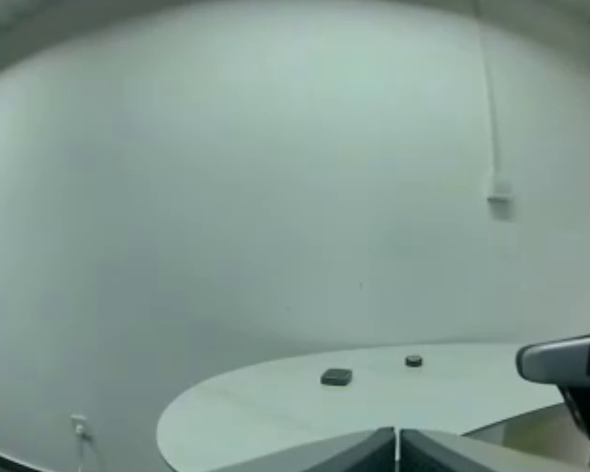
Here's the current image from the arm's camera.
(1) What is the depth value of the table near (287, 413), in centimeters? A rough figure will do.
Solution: 50 centimeters.
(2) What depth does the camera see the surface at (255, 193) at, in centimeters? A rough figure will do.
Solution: 103 centimeters.
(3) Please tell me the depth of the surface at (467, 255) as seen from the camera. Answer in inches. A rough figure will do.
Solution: 35 inches.
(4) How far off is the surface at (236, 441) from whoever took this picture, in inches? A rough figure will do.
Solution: 16 inches.
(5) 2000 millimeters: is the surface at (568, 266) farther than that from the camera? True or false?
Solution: False.
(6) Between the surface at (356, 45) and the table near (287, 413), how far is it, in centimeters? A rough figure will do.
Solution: 126 centimeters.
